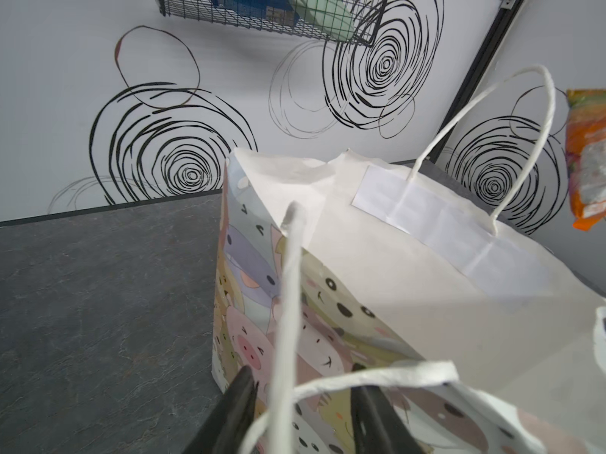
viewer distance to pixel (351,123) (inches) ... 25.9
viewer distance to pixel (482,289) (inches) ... 9.4
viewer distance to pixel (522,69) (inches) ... 24.8
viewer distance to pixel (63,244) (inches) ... 16.1
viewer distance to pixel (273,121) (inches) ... 22.3
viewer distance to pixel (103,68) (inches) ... 15.6
